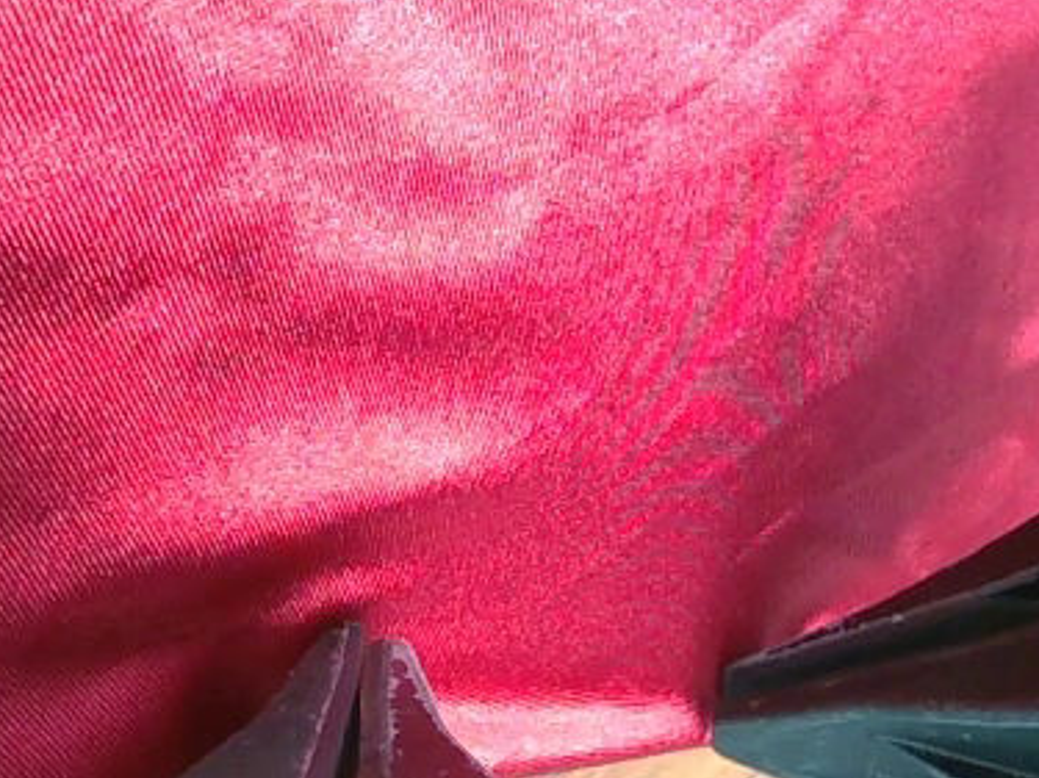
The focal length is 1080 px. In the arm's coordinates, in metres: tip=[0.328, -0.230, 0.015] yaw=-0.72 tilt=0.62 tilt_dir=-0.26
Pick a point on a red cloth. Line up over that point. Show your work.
Red cloth: at (112, 247)
Where the gripper would land: (333, 621)
Error right in the image ≈ -0.024 m
Error up in the image ≈ 0.060 m
Image right, in the arm's axes = (cos(yaw), sin(yaw)) = (cos(-0.72), sin(-0.72)) = (0.752, -0.659)
Image up, in the arm's axes = (-sin(yaw), cos(yaw)) = (0.659, 0.752)
Move = error right × image right + error up × image up = -0.024 × (0.752, -0.659) + 0.060 × (0.659, 0.752) = (0.021, 0.061) m
Target = tip + move = (0.328, -0.230) + (0.021, 0.061) = (0.349, -0.169) m
Length of the move = √(0.021² + 0.061²) = 0.065 m
Lined up before the move (within 0.02 m)? 0.065 ≥ 0.02, so no
